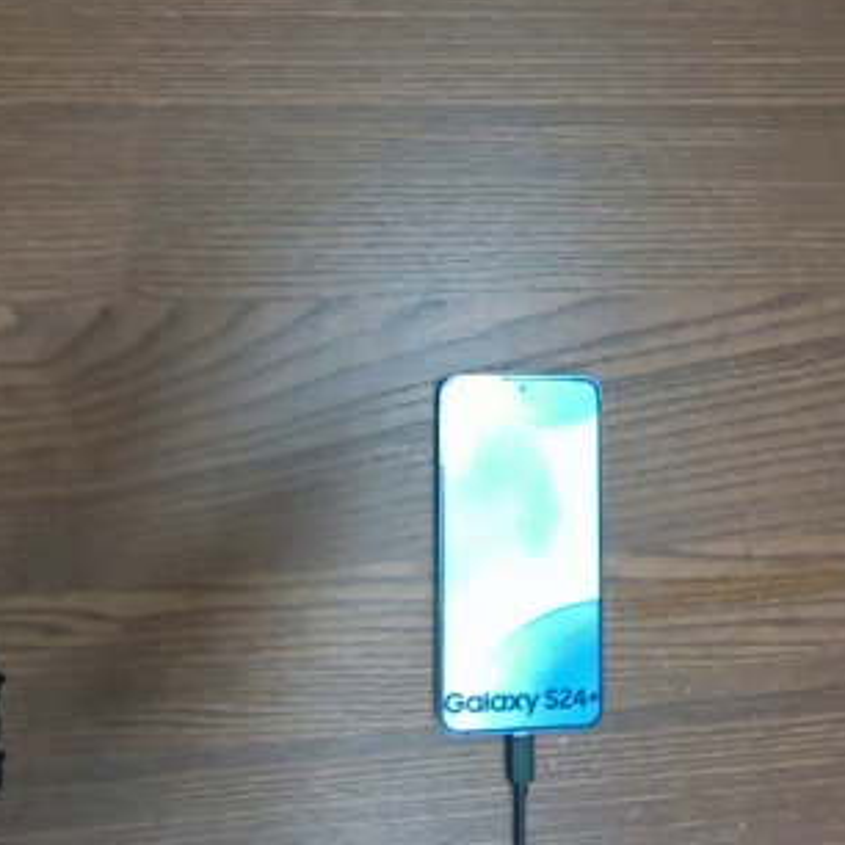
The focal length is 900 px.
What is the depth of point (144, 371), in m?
0.391
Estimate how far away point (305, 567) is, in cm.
39.6
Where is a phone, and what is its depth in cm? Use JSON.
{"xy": [520, 443], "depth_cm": 40.7}
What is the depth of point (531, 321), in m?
0.421
